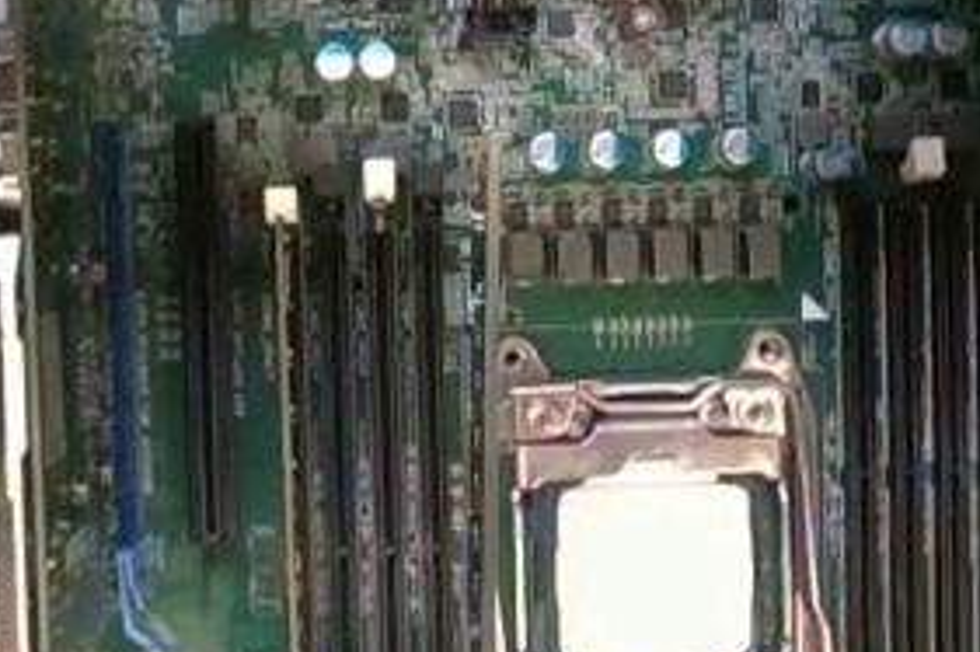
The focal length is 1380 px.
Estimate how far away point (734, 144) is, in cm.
29.4
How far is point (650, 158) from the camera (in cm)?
29.8
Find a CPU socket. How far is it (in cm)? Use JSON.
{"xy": [664, 618], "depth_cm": 29.7}
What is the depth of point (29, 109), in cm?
22.8
